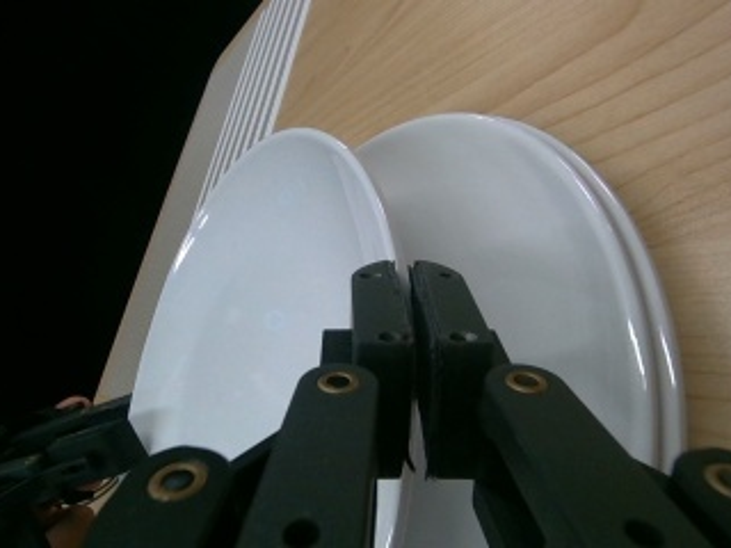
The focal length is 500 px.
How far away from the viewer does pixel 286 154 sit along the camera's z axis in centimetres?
19.4

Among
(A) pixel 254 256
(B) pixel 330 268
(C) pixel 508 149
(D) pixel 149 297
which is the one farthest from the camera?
(D) pixel 149 297

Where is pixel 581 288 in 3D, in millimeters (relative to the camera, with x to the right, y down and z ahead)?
(51, 3, 117)

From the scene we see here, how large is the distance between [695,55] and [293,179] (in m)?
0.135

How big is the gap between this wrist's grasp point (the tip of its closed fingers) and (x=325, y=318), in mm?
79

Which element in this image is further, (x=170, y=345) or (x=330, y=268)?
(x=170, y=345)

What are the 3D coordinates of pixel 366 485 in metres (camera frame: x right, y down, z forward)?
(0.000, 0.022, 0.052)

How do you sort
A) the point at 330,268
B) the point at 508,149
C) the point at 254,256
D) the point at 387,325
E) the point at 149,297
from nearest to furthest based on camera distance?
the point at 387,325, the point at 508,149, the point at 330,268, the point at 254,256, the point at 149,297

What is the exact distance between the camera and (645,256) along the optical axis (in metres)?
0.097

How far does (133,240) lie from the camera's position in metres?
1.091

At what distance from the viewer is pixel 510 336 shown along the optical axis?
117 millimetres

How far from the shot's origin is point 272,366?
20.6cm

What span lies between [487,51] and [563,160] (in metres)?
0.098

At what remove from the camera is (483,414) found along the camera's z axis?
72mm

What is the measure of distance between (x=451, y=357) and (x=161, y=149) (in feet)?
3.796

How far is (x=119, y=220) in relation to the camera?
1073mm

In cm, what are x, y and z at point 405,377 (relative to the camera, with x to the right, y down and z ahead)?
(0.6, 1.6, 7.7)

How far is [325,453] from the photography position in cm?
5.6

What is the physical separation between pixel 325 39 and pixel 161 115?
859 mm

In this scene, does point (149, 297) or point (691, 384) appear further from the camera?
point (149, 297)

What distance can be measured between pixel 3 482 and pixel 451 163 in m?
0.242

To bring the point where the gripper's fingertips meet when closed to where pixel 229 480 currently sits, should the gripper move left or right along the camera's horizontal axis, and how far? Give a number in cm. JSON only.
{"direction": "left", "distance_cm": 2.3}

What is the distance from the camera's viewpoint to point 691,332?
0.341ft

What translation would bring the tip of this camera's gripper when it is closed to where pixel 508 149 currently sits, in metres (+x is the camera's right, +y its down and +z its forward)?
(0.031, -0.041, 0.024)

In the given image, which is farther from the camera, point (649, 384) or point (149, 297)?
point (149, 297)

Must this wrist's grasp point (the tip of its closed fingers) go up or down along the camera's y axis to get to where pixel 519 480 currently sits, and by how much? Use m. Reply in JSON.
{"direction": "down", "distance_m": 0.018}
